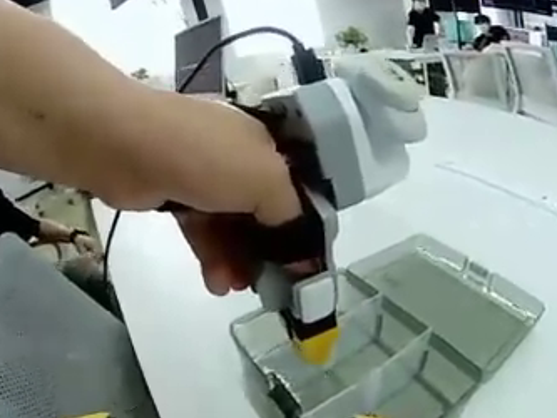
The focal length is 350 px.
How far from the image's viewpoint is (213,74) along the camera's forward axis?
0.922 metres

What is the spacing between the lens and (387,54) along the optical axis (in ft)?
12.083

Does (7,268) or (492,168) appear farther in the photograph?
(492,168)

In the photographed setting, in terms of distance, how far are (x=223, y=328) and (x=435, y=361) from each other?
19.9 cm

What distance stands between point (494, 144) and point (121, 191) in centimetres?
80.0

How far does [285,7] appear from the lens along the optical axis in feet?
13.974

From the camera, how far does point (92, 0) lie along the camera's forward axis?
126.48 inches

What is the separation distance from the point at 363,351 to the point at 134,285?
11.43 inches

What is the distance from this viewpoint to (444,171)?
1.915 feet

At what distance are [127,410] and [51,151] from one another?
9.32 inches

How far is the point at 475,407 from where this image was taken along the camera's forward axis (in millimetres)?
204

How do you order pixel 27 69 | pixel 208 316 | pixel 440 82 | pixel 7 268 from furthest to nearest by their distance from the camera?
pixel 440 82 > pixel 208 316 > pixel 7 268 > pixel 27 69

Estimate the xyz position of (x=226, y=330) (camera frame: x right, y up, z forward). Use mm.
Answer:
(-48, -116, 321)

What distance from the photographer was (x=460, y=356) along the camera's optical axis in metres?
0.204

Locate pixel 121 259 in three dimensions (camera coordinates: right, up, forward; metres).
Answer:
(-0.227, -0.071, 0.473)

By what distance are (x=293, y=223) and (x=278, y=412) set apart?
155 millimetres

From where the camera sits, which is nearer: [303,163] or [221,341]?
[303,163]

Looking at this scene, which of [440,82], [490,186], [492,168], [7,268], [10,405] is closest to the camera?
[10,405]

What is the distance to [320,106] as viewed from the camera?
0.163 meters

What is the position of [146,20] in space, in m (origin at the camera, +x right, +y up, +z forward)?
(-1.430, 2.304, 3.563)

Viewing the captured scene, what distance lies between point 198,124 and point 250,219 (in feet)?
0.219

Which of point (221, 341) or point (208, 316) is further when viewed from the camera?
point (208, 316)

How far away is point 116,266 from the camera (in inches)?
18.11
